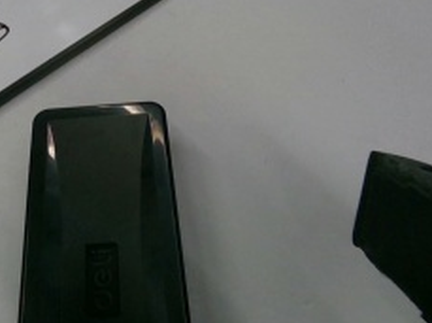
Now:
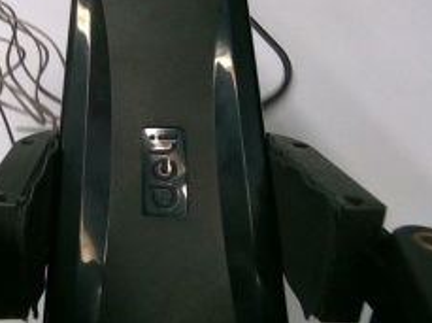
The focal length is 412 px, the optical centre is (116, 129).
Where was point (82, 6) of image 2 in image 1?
moved
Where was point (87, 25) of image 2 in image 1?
moved
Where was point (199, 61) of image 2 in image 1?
moved
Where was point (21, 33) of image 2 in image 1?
out of view
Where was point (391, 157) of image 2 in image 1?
[265, 21]
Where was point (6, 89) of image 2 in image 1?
out of view
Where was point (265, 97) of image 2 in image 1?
out of view
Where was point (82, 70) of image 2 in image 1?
moved
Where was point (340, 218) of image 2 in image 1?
on the gripper
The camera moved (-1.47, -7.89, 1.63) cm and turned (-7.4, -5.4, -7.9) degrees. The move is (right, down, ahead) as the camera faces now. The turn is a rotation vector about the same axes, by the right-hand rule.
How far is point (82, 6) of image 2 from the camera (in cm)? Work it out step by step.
Same point in image 1: it moved, so can't triangulate
Depth by eye: about 9.3 cm
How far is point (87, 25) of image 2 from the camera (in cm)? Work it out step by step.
Same point in image 1: it moved, so can't triangulate
Depth by eye: about 9.1 cm
